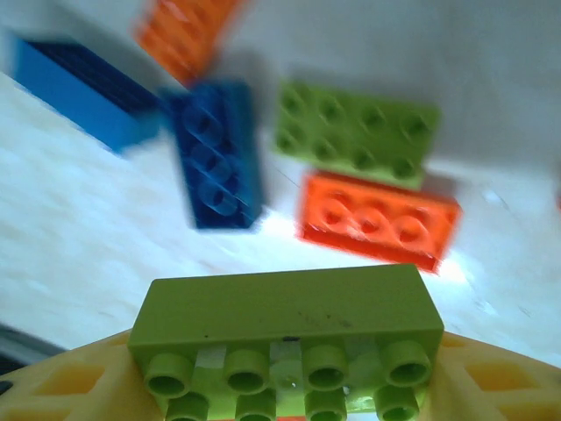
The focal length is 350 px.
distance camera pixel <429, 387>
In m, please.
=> 0.079
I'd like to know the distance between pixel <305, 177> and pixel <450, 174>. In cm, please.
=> 6.2
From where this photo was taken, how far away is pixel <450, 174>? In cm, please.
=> 14.2
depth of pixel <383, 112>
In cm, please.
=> 13.1
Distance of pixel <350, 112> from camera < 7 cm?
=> no
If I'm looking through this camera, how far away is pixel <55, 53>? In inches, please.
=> 5.9
